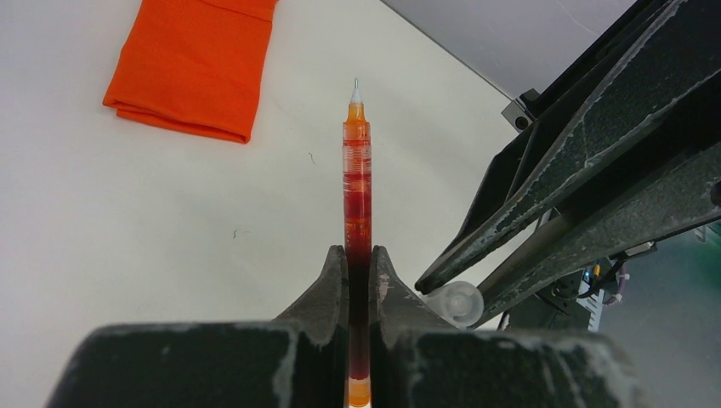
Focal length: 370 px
Q: How far into the scene is the spot at pixel (175, 67), counting from the camera?
[A] 98 mm
[B] 886 mm
[C] 425 mm
[D] 204 mm
A: C
Q: How far into the scene is the spot at pixel (674, 67), counting from the camera?
[A] 55 mm
[B] 91 mm
A: B
Q: How far into the scene is the spot at pixel (90, 235), counting from the camera?
[A] 336 mm
[B] 543 mm
[C] 879 mm
A: A
Q: How far into the scene is the spot at pixel (144, 142), counting from the camera?
[A] 188 mm
[B] 392 mm
A: B
